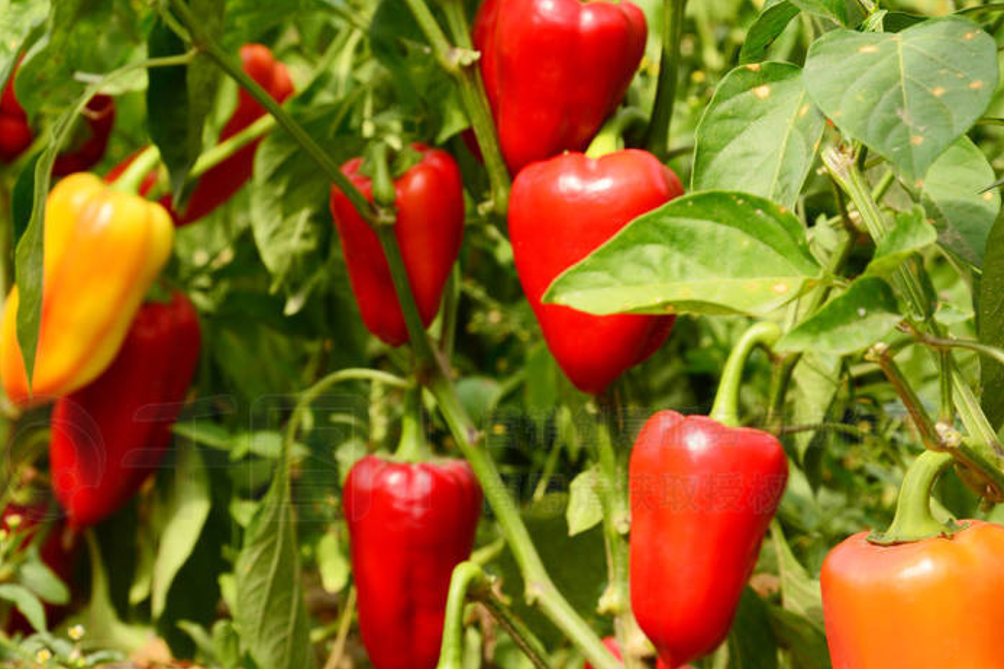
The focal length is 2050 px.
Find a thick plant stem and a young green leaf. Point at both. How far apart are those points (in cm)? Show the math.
Thick plant stem: pixel (633, 653), depth ≈ 83.7 cm
Young green leaf: pixel (696, 259), depth ≈ 64.8 cm
Offset across the image ≈ 14.3 cm
Depth offset = 83.7 - 64.8 = 18.9 cm
Straight-line distance = √(offset across the image² + depth offset²) = √(14.3² + 18.9²) = 23.7 cm
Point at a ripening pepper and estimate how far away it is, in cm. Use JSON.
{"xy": [697, 526], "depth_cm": 75.9}
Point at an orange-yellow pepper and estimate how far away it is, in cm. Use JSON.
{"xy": [84, 285], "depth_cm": 102.5}
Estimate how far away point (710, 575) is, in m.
0.76
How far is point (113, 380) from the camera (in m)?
1.09
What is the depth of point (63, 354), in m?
1.03
